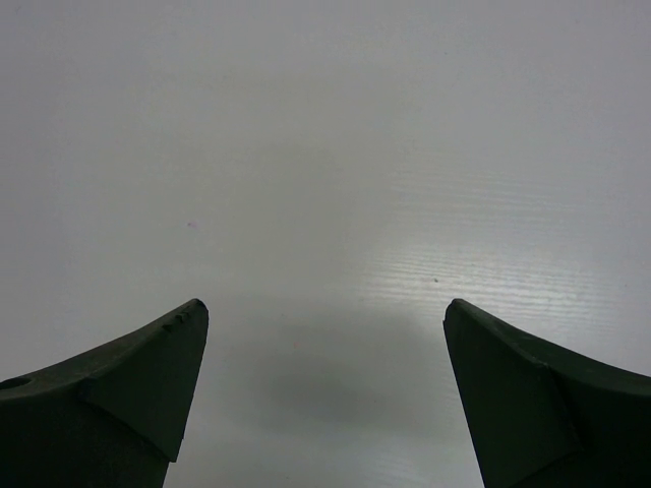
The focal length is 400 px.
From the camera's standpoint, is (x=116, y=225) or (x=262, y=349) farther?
(x=116, y=225)

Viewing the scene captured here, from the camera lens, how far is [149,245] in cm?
32.8

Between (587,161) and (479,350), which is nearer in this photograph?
(479,350)

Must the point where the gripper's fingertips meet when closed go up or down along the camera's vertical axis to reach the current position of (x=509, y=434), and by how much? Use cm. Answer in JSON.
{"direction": "down", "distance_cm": 2.3}

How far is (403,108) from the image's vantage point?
0.311 metres

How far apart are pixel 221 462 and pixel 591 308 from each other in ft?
0.927

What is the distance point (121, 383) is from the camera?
8.7 cm

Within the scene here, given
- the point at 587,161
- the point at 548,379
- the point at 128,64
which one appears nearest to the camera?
the point at 548,379

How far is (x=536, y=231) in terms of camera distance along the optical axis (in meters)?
0.280

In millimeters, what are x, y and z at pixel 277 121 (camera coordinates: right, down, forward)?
(-43, -102, 327)

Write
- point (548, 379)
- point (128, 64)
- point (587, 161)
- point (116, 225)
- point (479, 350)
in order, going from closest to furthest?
point (548, 379) → point (479, 350) → point (587, 161) → point (116, 225) → point (128, 64)

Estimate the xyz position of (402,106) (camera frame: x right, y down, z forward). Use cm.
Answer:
(5.6, -11.0, 31.1)

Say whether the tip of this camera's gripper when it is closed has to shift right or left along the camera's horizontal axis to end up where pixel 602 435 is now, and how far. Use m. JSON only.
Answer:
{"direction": "right", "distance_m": 0.046}

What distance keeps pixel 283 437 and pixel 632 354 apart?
0.796 ft

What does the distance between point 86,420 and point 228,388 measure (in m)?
0.238

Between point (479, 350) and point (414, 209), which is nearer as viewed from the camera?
point (479, 350)

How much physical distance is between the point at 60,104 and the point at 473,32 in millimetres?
368

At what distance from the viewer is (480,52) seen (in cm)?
30.8

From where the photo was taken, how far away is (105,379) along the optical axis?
0.081m

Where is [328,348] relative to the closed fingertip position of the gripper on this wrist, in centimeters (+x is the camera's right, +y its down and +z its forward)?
(0.0, 5.1, 14.3)

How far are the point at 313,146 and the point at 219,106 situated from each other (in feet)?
0.304

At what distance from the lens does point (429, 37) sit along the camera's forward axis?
0.317 metres

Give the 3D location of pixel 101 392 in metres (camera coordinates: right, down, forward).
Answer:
(-0.046, 0.029, 0.079)

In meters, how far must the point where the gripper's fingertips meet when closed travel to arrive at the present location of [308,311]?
0.152

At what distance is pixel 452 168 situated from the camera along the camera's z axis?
0.975 ft

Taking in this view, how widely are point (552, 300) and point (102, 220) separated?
0.359m

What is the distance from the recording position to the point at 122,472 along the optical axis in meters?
0.087
